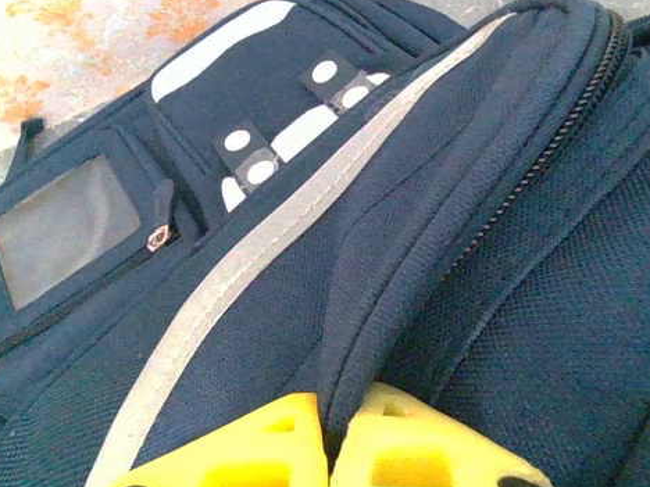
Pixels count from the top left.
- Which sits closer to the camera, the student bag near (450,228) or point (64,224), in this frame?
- the student bag near (450,228)
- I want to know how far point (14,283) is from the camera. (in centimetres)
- 28.7 cm
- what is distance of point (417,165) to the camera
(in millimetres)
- 120 mm
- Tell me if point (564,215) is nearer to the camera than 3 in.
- no
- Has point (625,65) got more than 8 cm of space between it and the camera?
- yes
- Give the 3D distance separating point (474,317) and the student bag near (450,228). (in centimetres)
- 1.8 cm
